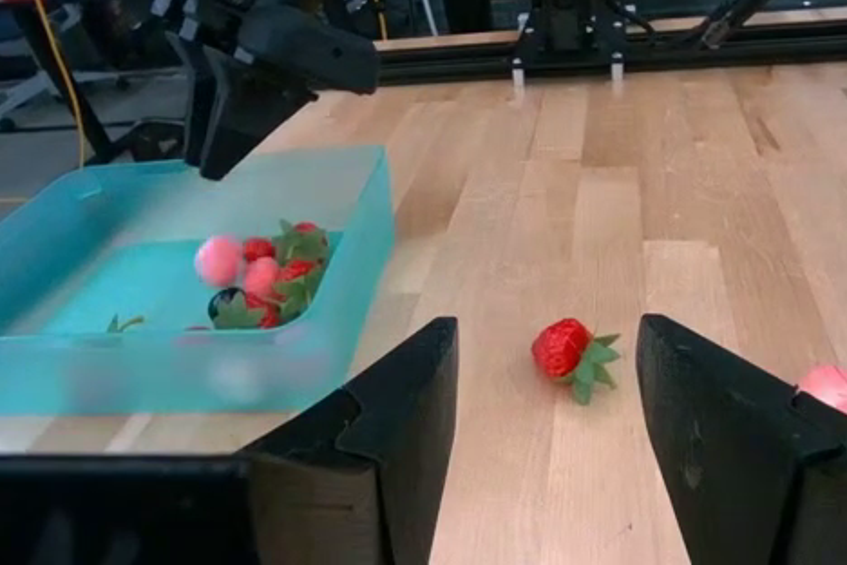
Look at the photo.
You point straight at the strawberry located at [574, 354] after moving 3.0 centimetres right and 9.7 centimetres down.
The depth of the red fruit located at [257, 247] is 40.7 centimetres.
The TCP must translate sideways to align with the pink fruit located at [221, 250], by 19.5 centimetres left.
To be level with the strawberry located at [574, 354], the gripper must still advance 16.2 centimetres.
